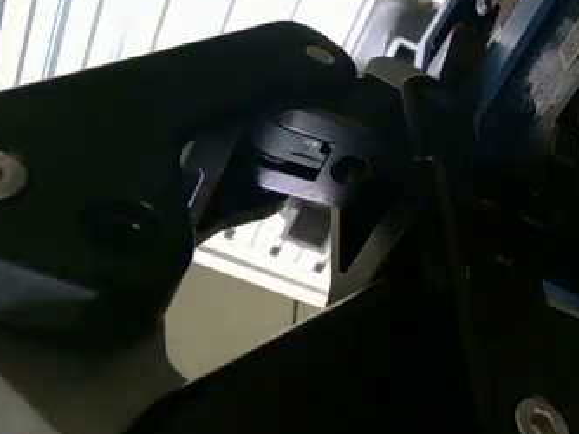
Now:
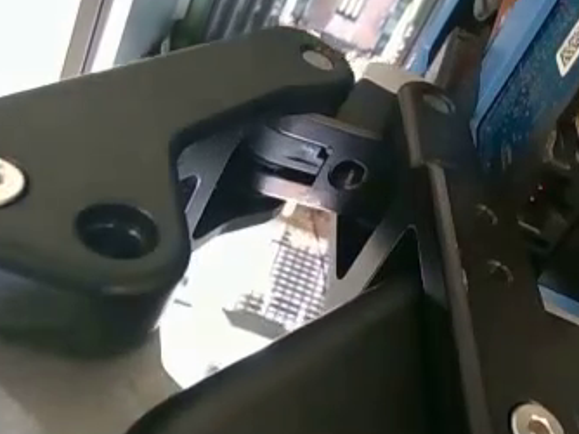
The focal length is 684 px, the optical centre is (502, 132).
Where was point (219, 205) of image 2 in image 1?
on the gripper
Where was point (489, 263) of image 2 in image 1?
on the gripper
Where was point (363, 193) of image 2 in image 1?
on the gripper
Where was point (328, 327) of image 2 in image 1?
on the gripper
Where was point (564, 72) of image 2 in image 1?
moved
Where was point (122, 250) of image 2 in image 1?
on the gripper
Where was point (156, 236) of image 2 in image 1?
on the gripper
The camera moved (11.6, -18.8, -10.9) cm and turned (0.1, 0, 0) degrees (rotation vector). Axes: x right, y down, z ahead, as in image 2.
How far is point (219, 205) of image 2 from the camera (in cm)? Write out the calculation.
In image 1: it moves with the camera, so can't triangulate
Estimated depth ≈ 9.6 cm
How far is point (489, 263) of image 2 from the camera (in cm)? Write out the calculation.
In image 1: it moves with the camera, so can't triangulate
Estimated depth ≈ 8.1 cm
